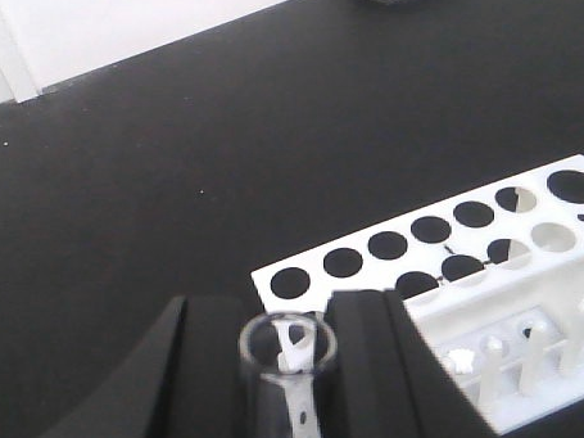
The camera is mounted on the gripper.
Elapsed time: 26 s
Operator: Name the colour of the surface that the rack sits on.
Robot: Black or very dark grey
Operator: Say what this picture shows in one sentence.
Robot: A dark gripper is holding a tube-like object near a white rack with round holes on a black surface.
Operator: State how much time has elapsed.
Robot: The elapsed time is 26 seconds.
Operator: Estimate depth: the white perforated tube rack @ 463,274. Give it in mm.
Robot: 356 millimeters
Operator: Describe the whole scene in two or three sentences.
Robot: A white rack with rows of round holes sits on a dark, mostly bare surface, and a few white tube-like pieces are in its lower part. In the foreground, blurry dark gripper fingers surround a tube-like object with a pale round rim. A strip of white is visible in the upper left corner.
